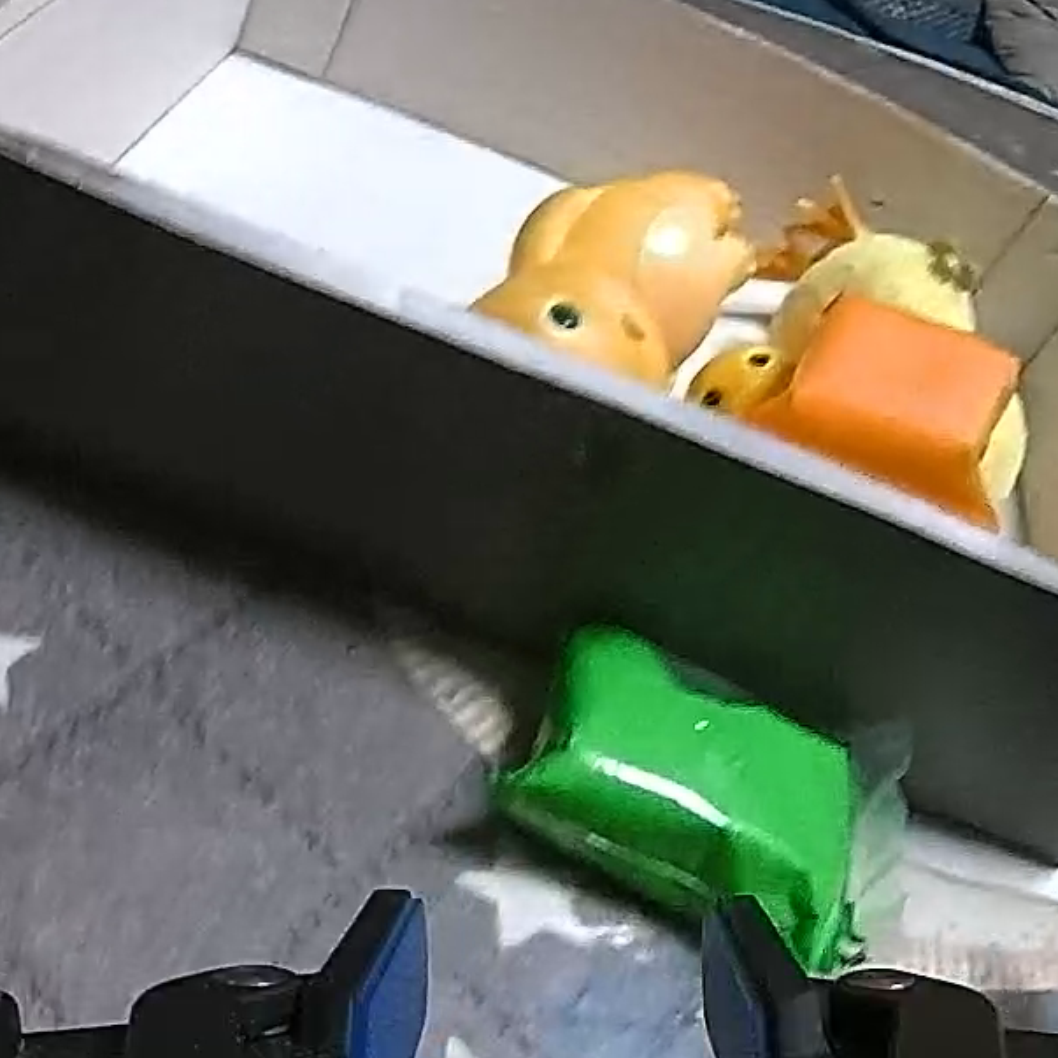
Operator: Lit by the same flash from equal distance, which of the green packet at x=671, y=788 or the box at x=116, y=186 would block more of the light?
A) the green packet
B) the box
Robot: B)
Operator: For a person standing where the camera is and facing the same way, which hand, left or right, is farther from the box at x=116, y=186?
A) left
B) right
Robot: B)
